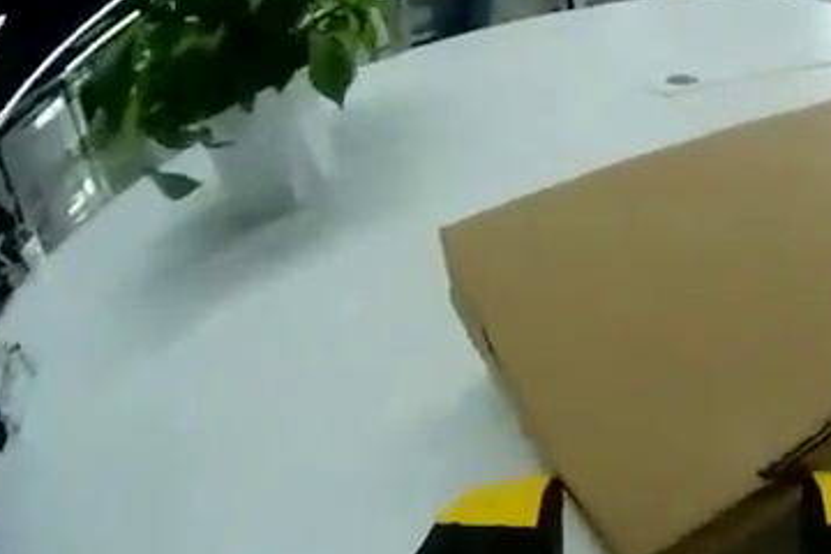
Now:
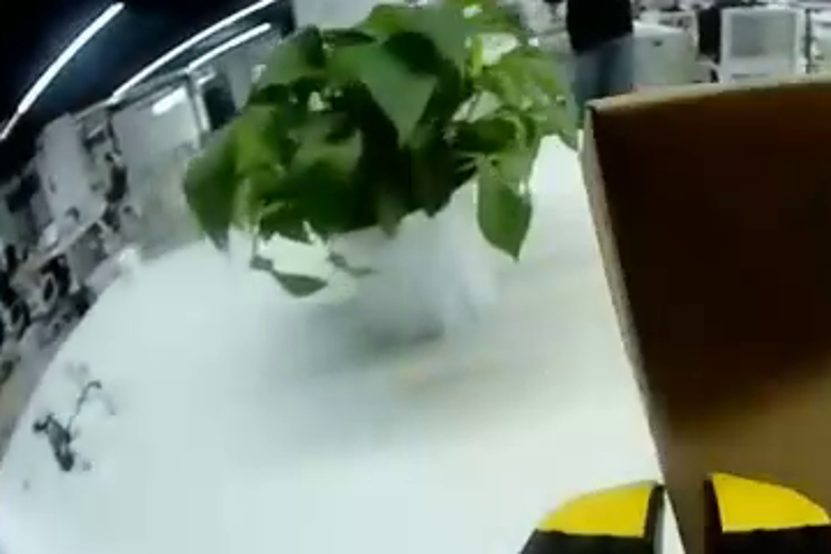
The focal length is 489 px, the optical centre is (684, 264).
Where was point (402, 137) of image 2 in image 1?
[253, 6]
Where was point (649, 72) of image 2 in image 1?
[507, 4]
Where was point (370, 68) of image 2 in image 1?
out of view
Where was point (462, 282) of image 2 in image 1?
[307, 154]
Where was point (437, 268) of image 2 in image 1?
[287, 148]
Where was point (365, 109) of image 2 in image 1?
out of view
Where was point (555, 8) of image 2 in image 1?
out of view
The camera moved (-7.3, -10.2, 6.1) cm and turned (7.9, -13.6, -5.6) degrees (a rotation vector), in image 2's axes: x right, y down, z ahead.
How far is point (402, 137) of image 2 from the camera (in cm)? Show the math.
Same point in image 1: (253, 6)
Lens distortion: too large to triangulate
Depth by eye ≈ 23.0 cm
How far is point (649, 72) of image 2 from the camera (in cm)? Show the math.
Same point in image 1: (507, 4)
Lens distortion: too large to triangulate
Depth by eye ≈ 283.5 cm
